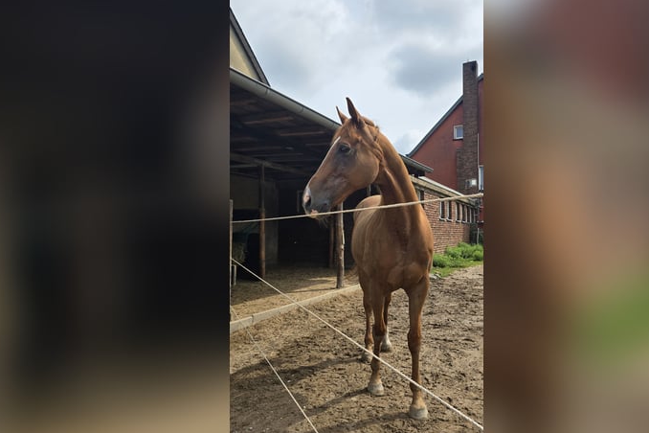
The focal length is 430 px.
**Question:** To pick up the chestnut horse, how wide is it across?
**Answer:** Maybe 61 centimetres.

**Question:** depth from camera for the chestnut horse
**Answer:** 338 centimetres from the camera.

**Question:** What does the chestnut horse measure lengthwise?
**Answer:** Looks like 248 centimetres.

